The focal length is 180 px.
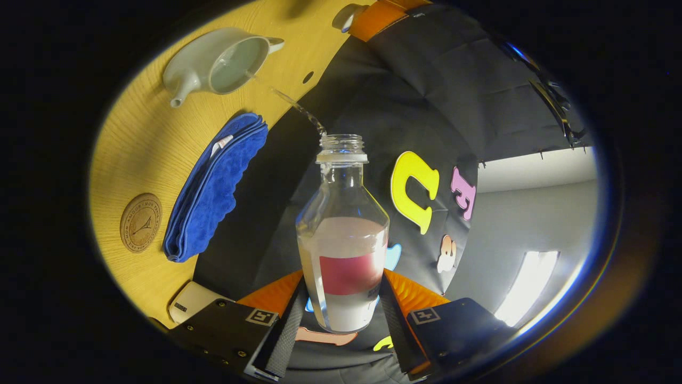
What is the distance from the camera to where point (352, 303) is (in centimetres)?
9.8

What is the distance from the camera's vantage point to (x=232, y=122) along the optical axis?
0.22 meters

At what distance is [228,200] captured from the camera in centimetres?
31.1

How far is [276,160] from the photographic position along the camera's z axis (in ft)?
1.57

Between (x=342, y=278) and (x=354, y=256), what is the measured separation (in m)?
0.02

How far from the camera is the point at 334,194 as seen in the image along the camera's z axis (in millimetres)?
100

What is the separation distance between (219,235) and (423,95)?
99.7cm

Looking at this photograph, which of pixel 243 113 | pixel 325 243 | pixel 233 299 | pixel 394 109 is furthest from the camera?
pixel 394 109

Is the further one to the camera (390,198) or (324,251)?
(390,198)

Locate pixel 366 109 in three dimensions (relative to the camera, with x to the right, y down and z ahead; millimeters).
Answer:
(91, -346, 534)

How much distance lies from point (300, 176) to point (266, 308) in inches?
18.17

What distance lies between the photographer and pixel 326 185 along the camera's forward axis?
0.340 feet

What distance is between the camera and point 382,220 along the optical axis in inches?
3.86

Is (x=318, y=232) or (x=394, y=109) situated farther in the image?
(x=394, y=109)

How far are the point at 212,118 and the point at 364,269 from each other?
0.27 metres

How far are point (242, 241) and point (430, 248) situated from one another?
81.3 centimetres

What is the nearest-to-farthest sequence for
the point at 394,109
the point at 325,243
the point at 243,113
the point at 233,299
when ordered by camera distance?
the point at 325,243 < the point at 243,113 < the point at 233,299 < the point at 394,109

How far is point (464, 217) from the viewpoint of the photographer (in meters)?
0.91

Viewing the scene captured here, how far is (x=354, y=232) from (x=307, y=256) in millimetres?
33

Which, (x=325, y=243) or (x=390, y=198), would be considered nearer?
(x=325, y=243)

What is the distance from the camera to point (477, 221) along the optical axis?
2075mm

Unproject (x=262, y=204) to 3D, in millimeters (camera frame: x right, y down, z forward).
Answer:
(-220, 28, 447)

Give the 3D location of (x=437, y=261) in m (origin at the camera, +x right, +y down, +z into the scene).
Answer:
(0.528, 0.407, 0.769)
